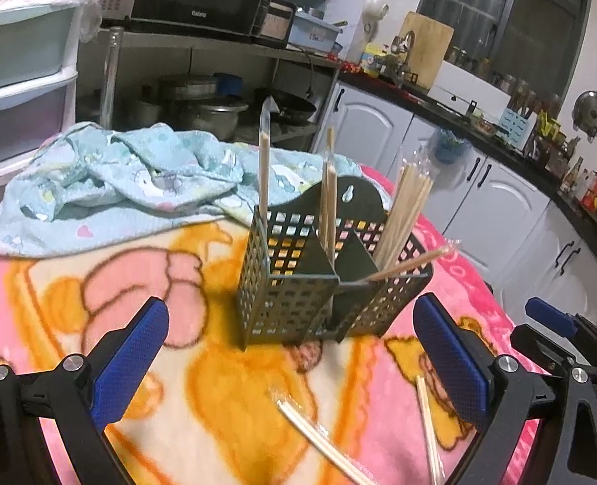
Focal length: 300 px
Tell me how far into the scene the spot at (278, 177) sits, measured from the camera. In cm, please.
Somewhere near 51.9 centimetres.
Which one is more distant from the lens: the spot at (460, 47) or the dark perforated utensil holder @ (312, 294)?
It's the spot at (460, 47).
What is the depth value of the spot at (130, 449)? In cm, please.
16.9 centimetres from the camera.
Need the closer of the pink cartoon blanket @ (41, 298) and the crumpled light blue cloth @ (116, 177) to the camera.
It's the pink cartoon blanket.
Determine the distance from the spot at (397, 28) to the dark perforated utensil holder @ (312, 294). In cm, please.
They're about 202.5 centimetres apart.
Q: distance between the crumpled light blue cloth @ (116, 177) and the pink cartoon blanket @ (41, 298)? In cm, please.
They're about 19.8 centimetres apart.
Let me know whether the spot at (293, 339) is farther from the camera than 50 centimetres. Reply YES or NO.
NO
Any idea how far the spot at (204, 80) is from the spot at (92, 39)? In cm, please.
Roughly 47.6 centimetres in a straight line.
